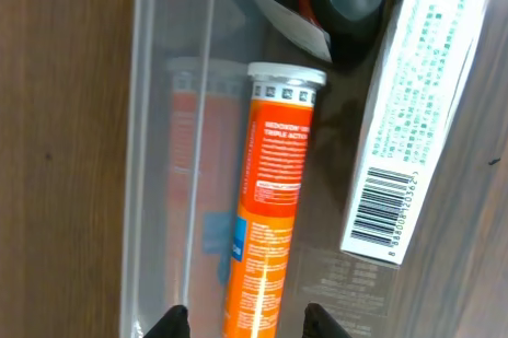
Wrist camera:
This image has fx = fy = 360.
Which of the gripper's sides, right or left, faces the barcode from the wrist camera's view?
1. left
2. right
2. right
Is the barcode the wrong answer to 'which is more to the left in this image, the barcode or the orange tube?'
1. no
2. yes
2. yes
